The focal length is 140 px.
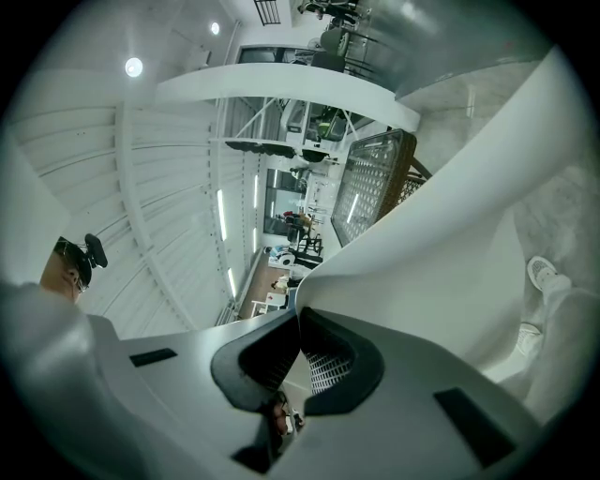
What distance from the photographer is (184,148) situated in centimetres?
149.5

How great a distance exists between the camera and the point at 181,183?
1656mm

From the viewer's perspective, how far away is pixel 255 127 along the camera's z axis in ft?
3.717

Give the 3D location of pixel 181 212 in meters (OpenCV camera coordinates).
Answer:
(-1.817, -0.423, 1.776)

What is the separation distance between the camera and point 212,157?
213.7 centimetres

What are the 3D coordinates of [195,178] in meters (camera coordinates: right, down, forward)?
(-1.732, -1.016, 1.924)

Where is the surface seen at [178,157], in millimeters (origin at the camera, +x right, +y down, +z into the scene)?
(-1704, -1163, 1451)

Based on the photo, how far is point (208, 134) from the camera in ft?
6.134

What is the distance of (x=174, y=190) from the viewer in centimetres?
156.1

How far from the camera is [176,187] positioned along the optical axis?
5.195 feet

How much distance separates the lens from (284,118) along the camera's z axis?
1.056 m

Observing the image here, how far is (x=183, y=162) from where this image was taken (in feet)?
5.158
